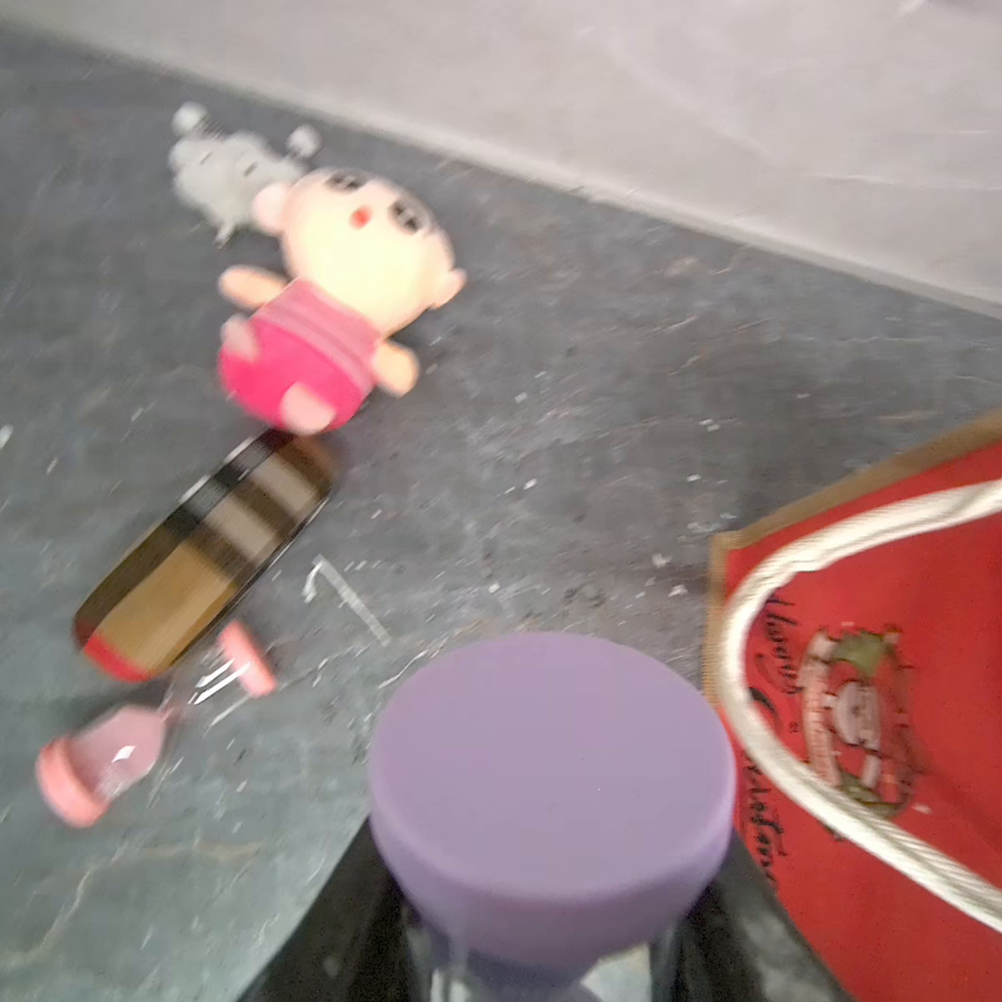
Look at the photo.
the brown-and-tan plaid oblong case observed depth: 301 millimetres
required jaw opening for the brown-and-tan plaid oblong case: 59 millimetres
